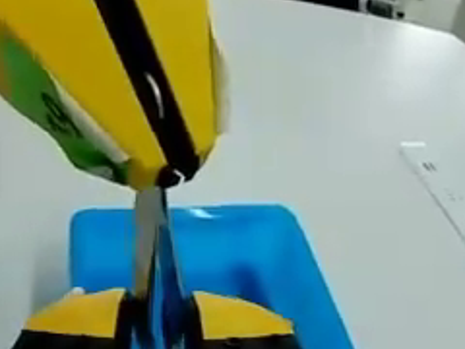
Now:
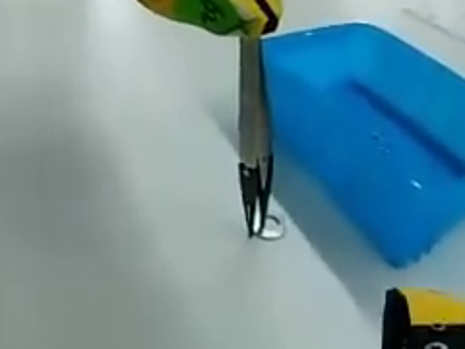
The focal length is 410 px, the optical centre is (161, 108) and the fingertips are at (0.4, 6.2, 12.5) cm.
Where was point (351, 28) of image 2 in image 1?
[263, 210]
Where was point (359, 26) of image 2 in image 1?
[275, 208]
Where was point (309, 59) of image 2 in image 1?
[199, 241]
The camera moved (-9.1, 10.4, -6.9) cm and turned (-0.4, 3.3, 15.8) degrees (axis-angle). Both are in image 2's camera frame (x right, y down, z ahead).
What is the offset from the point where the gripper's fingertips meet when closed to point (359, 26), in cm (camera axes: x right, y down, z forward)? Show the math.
In image 1: (275, 208)
Lens distortion: too large to triangulate
Depth ≈ 29.0 cm
Right of the camera ≈ 15.5 cm
Down from the camera ≈ -6.5 cm
From the fingertips = (right, down, depth) − fingertips = (15.5, -6.5, 29.0) − (0.4, 6.2, 12.5) = (15.1, -12.7, 16.5) cm
Would closing now pinch that exact spot? no
